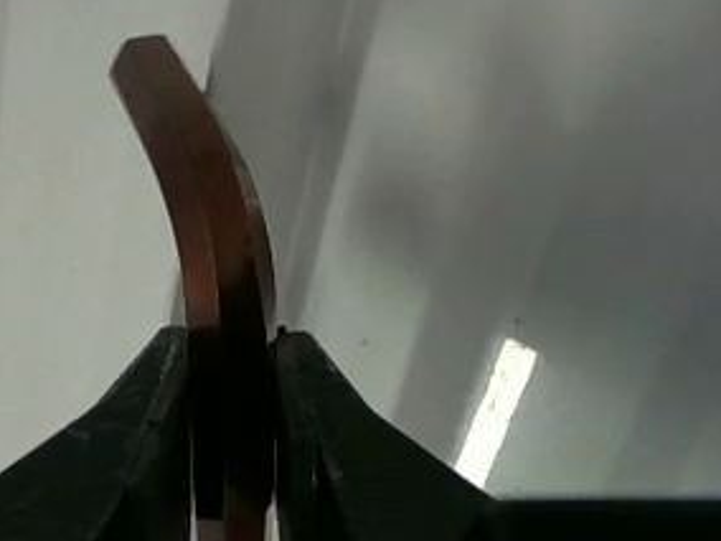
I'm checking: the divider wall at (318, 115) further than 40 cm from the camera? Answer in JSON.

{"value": false}

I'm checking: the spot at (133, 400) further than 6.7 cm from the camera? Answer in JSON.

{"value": true}

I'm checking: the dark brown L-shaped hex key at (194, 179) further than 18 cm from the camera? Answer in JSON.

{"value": false}

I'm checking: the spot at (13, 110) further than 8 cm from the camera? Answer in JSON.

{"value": true}

